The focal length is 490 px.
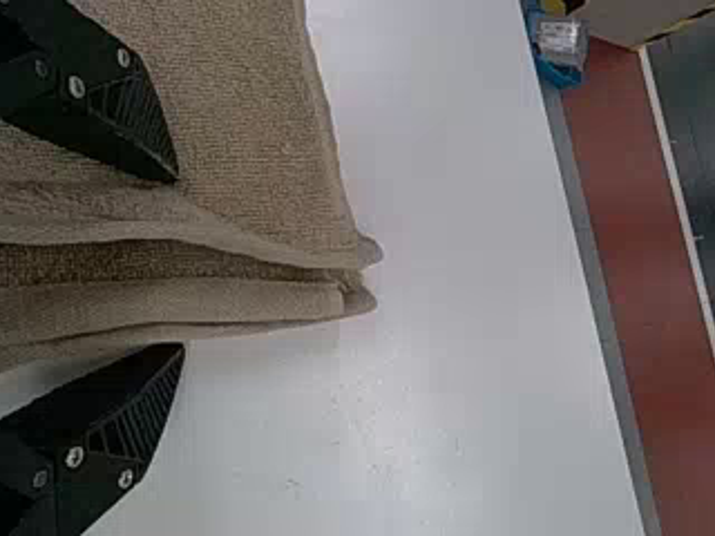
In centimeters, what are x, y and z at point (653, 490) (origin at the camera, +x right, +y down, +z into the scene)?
(114.8, 86.4, 187.3)

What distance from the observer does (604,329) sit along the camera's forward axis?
1.863m

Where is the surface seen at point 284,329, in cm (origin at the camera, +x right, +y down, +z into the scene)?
(-3.3, 2.8, 22.0)

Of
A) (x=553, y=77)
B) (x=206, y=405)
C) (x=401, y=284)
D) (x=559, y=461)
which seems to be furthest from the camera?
(x=553, y=77)

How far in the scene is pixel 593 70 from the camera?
2193 millimetres

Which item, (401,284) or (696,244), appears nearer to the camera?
(401,284)

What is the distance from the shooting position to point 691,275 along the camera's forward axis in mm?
2388

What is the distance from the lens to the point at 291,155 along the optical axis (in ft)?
0.729

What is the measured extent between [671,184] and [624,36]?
0.764 metres

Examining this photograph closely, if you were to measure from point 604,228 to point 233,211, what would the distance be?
6.883 ft

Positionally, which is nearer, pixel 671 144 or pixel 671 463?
pixel 671 463

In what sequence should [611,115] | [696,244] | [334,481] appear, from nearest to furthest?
1. [334,481]
2. [611,115]
3. [696,244]

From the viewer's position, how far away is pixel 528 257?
32.9 cm

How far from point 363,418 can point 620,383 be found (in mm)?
1957

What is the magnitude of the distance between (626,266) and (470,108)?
2.041 m

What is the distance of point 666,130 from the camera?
2.537m

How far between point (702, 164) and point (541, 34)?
159.3 centimetres

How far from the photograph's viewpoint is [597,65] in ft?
7.314

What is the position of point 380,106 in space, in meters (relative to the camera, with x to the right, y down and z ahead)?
(0.013, -0.093, 0.277)

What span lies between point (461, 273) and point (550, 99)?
1934mm

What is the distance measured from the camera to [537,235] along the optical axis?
13.35 inches

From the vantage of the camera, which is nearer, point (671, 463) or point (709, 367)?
point (671, 463)

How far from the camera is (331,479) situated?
0.220 metres
